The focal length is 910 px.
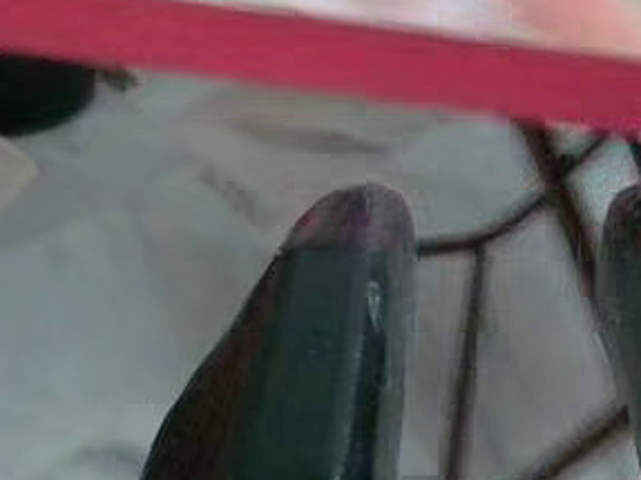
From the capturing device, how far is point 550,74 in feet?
0.645

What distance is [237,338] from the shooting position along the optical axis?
71 mm

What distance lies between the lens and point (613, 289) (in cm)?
9.3

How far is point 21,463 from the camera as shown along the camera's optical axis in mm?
1003

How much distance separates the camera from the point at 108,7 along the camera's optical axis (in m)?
0.213

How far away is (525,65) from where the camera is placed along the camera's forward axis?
197mm

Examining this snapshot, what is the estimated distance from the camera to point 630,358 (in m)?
0.087

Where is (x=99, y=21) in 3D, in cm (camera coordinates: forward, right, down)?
(21.6, -5.1, -5.1)

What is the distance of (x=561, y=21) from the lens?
7.84 inches

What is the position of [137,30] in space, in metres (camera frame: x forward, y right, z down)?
(0.216, -0.042, -0.049)

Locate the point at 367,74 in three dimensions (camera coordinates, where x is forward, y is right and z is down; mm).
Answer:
(210, 11, -38)

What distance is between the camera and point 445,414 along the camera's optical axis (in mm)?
1055
